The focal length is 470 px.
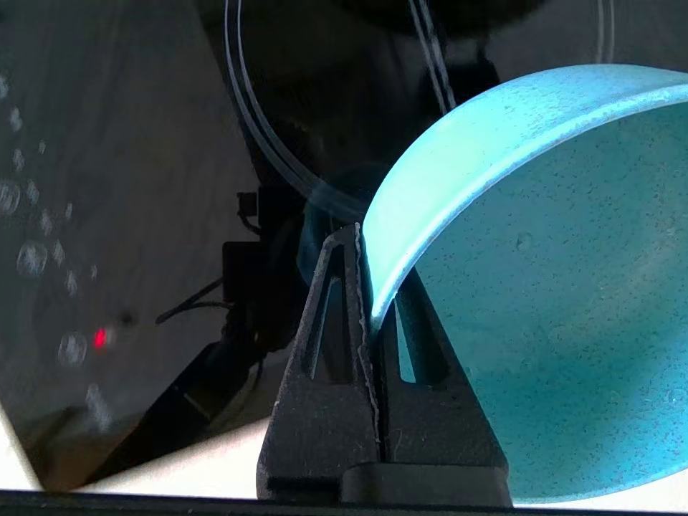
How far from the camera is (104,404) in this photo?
0.226m

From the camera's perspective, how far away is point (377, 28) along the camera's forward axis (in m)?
0.244

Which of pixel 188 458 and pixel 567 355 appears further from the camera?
pixel 188 458

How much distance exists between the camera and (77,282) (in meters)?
0.219

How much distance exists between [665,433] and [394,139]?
172 mm

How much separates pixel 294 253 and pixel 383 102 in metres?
0.092

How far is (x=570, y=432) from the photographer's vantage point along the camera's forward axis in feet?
0.564

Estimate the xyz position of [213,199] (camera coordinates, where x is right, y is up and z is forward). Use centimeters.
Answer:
(-6.6, 2.9, 23.1)

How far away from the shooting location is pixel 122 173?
0.219 metres

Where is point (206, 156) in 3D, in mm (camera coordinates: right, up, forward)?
(-69, 50, 229)

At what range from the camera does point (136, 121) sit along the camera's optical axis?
219 mm

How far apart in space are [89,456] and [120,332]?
0.216 ft

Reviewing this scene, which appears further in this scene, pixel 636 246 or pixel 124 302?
pixel 124 302

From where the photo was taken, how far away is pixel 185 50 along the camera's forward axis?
8.77 inches

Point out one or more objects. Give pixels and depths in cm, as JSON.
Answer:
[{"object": "light blue bowl", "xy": [579, 287], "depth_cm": 18.1}, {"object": "black cooktop", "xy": [69, 173], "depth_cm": 21.4}]

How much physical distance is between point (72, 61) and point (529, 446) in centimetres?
25.5

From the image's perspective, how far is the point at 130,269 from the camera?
22.4 cm
